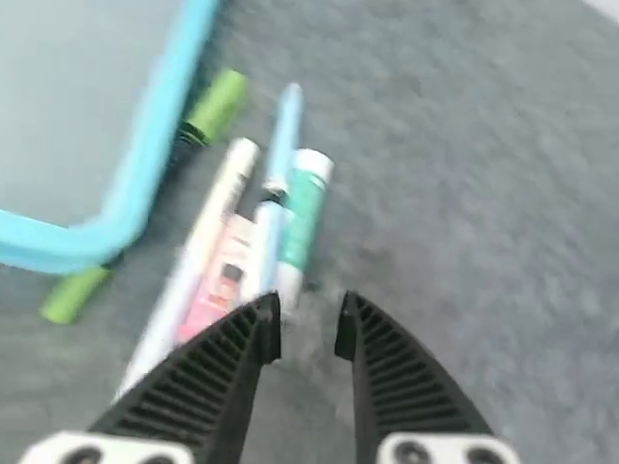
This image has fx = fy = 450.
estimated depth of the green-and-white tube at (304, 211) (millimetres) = 208
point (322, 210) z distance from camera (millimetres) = 230
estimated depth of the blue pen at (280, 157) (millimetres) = 225
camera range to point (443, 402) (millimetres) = 90
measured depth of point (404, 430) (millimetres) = 82
